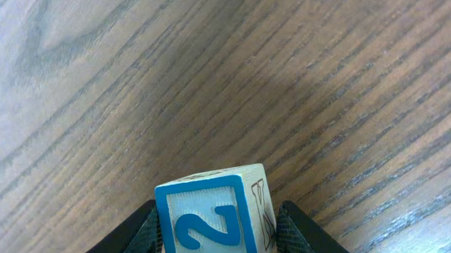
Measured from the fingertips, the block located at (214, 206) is 0.02 m away.
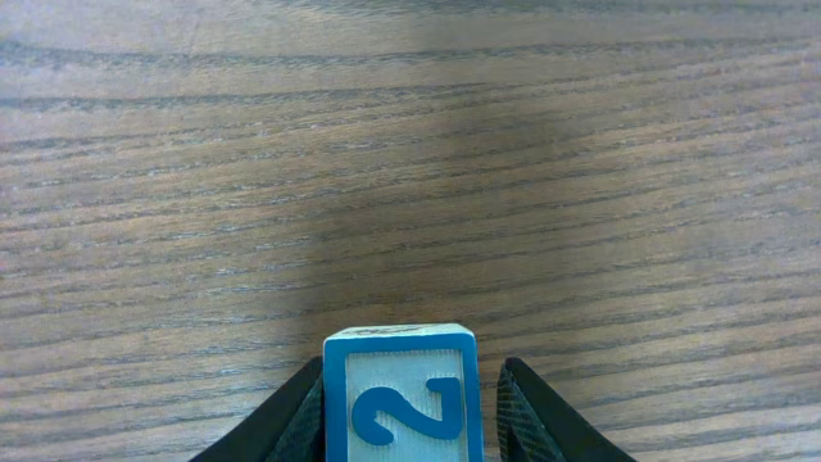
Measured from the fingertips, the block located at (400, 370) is 0.02 m away.
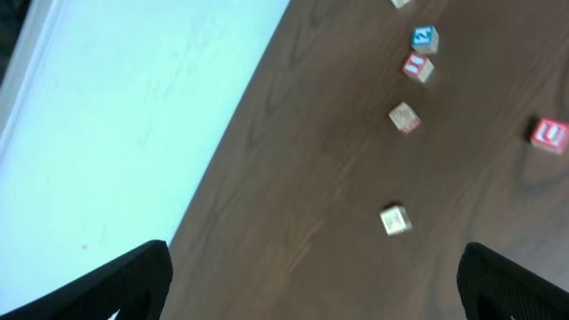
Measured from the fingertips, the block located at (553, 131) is 0.38 m away.
